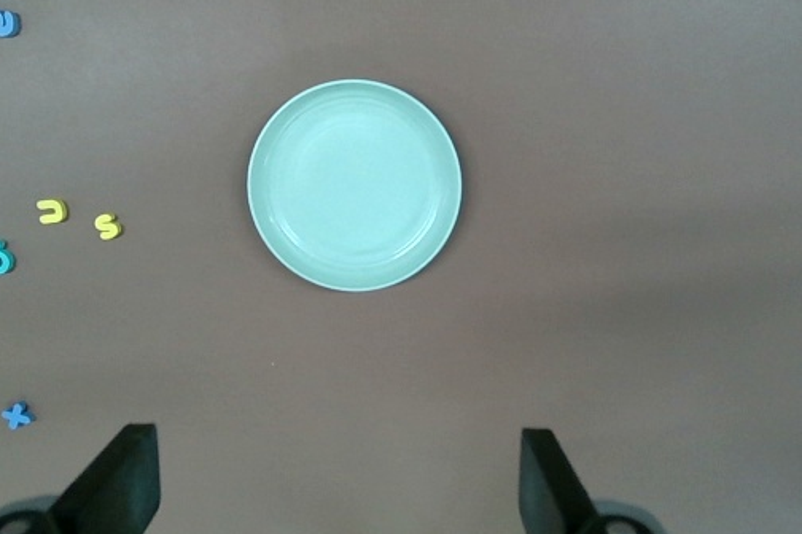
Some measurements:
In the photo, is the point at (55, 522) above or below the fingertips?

below

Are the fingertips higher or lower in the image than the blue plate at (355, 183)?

lower

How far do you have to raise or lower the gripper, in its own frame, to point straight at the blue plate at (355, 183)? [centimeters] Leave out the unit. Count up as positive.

4.3

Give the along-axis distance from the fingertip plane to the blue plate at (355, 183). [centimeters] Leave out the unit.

43.7

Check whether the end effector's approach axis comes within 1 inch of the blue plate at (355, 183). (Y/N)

N

